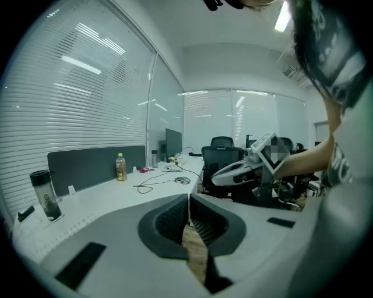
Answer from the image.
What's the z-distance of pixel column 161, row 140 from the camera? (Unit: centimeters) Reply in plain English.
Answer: The range from the camera to pixel column 161, row 140 is 125.4 centimetres.
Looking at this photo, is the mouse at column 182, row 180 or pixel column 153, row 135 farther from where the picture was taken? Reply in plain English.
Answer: As for the mouse at column 182, row 180 and pixel column 153, row 135, the farther away is pixel column 153, row 135.
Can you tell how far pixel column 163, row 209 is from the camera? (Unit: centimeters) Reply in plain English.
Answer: Seen from the camera, pixel column 163, row 209 lies at a depth of 6.2 centimetres.
